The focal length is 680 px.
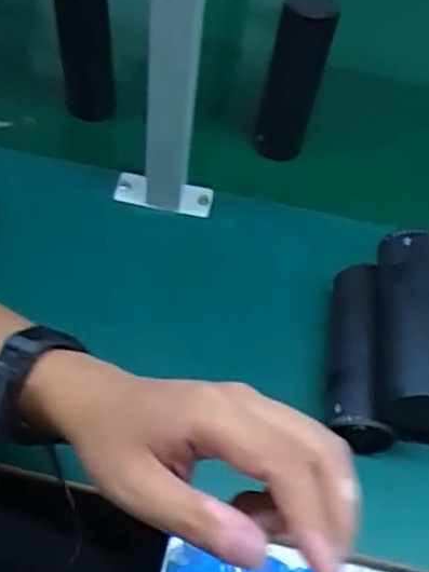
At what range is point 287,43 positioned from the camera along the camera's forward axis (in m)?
0.725

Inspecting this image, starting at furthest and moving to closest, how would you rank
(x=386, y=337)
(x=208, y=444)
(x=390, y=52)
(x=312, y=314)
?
(x=390, y=52), (x=312, y=314), (x=386, y=337), (x=208, y=444)

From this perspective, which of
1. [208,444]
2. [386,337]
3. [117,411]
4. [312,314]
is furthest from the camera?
[312,314]

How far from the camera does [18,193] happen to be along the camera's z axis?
68.6 centimetres

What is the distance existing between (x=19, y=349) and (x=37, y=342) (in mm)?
11

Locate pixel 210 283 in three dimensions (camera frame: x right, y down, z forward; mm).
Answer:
(-5, -2, 667)

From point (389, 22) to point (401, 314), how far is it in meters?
0.732

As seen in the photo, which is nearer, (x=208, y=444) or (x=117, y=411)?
(x=208, y=444)

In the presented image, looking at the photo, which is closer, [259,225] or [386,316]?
[386,316]

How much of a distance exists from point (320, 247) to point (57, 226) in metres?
0.256

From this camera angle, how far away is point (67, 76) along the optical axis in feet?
2.460

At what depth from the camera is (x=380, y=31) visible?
114.6 centimetres

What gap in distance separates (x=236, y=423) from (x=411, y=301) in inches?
12.71

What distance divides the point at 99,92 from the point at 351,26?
1.857 ft

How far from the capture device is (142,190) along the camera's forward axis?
2.354 feet

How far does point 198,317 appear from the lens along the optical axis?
65.4cm

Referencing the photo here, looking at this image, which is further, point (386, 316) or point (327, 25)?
point (327, 25)

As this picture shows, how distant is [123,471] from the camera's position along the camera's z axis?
0.965 ft

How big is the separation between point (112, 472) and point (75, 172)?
0.482 meters

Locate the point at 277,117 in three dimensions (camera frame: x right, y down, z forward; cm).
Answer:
(6.6, -18.1, 76.4)

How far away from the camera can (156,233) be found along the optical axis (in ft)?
2.267

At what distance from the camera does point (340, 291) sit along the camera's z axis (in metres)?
0.625

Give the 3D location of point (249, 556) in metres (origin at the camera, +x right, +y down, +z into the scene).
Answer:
(0.014, 0.111, 0.274)
